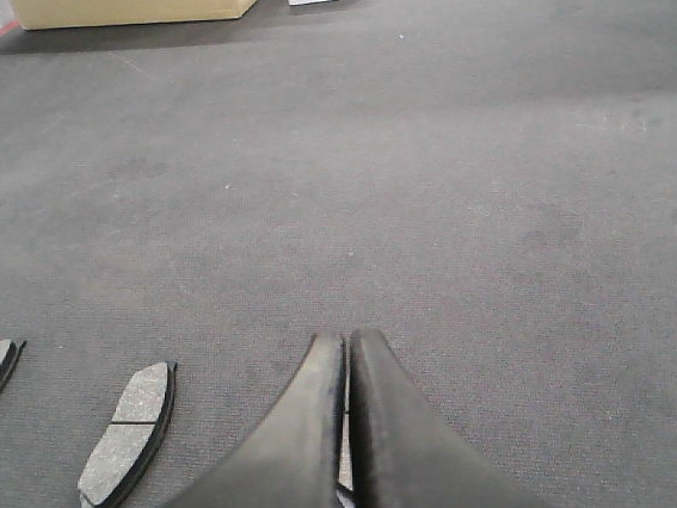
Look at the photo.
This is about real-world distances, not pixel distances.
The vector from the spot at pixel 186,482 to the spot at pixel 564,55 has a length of 67.2 centimeters.
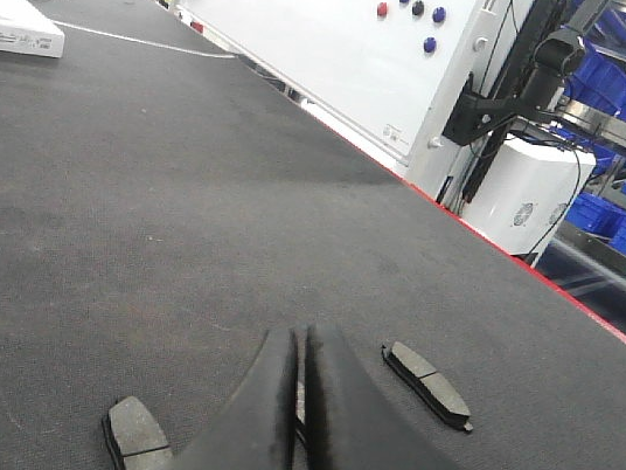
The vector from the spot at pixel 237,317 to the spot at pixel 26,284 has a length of 19.2 centimeters.
